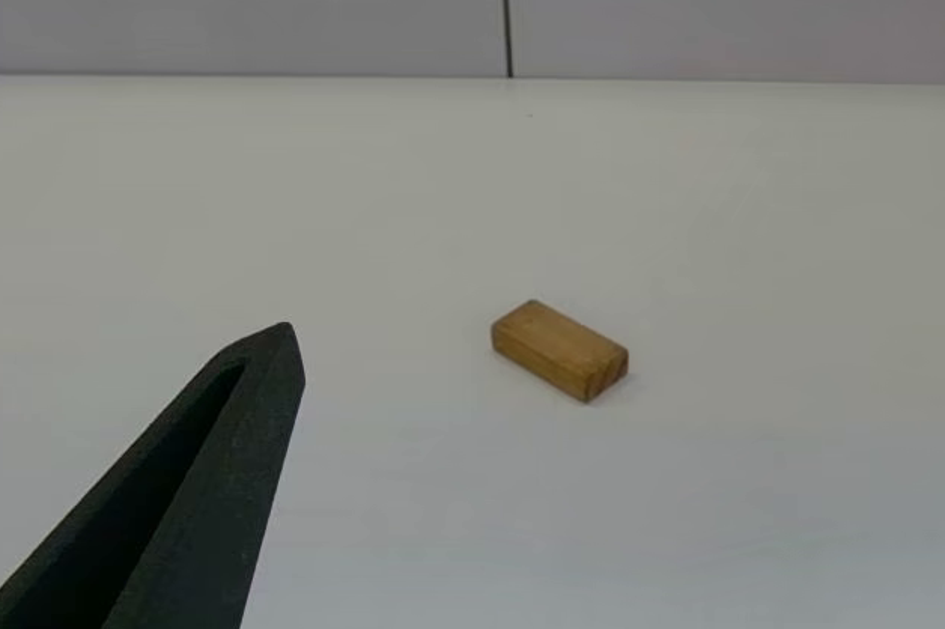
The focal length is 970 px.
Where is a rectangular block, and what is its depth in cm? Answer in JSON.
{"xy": [559, 349], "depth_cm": 41.8}
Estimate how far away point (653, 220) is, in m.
0.54
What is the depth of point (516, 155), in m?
0.60
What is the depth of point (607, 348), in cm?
41.7
